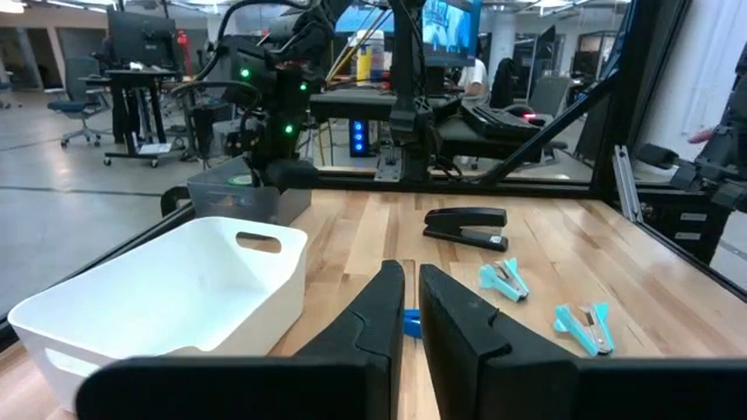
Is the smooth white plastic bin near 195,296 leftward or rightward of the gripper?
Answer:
Left, no doubt.
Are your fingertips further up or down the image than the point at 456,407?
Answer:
In the image, the fingertips appear further up.
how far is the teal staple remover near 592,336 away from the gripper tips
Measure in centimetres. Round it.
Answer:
My estimate: 34 cm.
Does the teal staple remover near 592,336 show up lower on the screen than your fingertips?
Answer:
Yes.
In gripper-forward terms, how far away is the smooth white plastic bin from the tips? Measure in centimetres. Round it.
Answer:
The smooth white plastic bin is 24 cm ahead.
